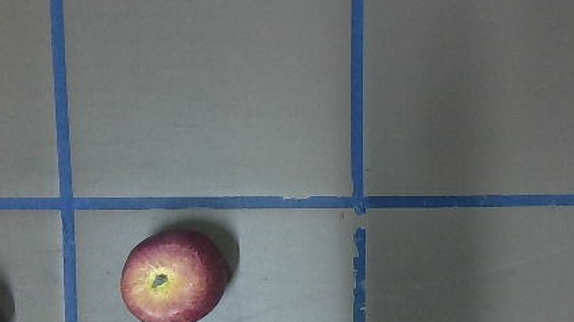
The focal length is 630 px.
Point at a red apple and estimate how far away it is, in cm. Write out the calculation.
Position in the image: (175, 271)
Endpoints: (124, 303), (221, 254)
Apparent span = sqrt((221 - 124)^2 + (303 - 254)^2) = 109 px
Real span ≈ 7.8 cm
Depth = focal length * real span / apparent span = 630 * 7.8 / 109 = 45.1 cm
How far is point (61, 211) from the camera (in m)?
0.513
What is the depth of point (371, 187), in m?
0.521
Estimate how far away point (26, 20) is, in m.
0.496
